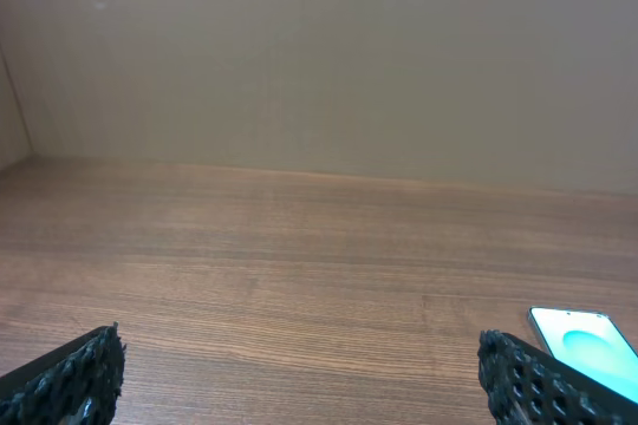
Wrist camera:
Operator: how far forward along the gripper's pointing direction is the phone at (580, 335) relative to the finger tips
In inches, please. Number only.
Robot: 6.9
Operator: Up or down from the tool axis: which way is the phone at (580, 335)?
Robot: down
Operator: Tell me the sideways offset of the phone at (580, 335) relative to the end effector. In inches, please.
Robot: right 9.2
